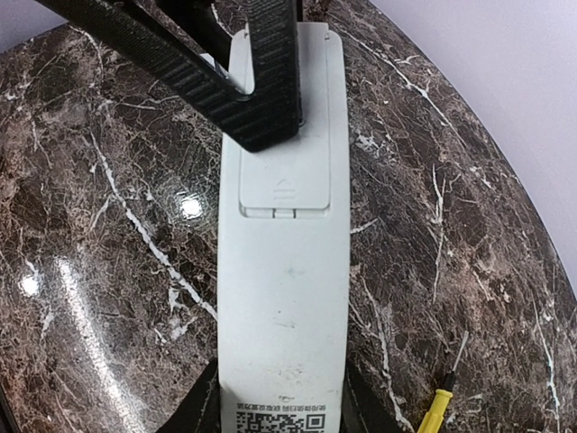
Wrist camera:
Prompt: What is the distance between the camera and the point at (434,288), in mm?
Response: Estimated at 291 mm.

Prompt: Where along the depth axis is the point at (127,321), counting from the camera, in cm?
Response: I'd say 22.8 cm.

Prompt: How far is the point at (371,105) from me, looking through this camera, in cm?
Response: Maybe 36.7 cm.

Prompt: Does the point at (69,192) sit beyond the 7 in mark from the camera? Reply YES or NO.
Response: YES

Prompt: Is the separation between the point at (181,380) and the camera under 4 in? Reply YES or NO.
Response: NO

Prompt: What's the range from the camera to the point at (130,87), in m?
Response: About 0.312 m.

